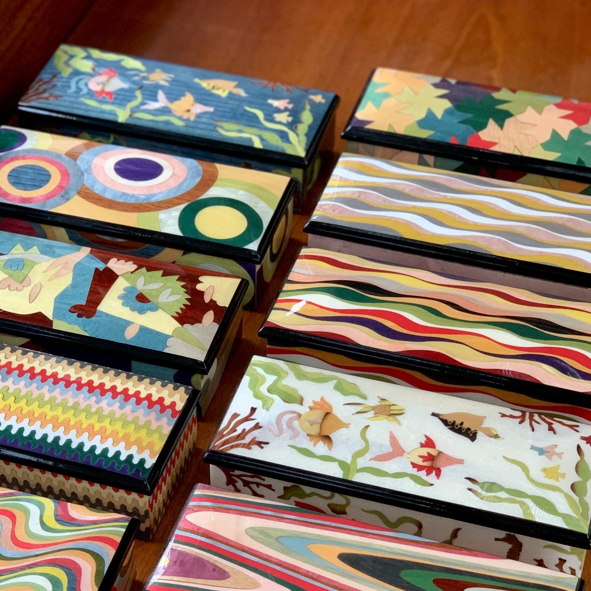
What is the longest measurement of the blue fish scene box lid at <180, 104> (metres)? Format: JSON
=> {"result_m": 0.19}
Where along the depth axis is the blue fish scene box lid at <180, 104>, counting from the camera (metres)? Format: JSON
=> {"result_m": 1.23}
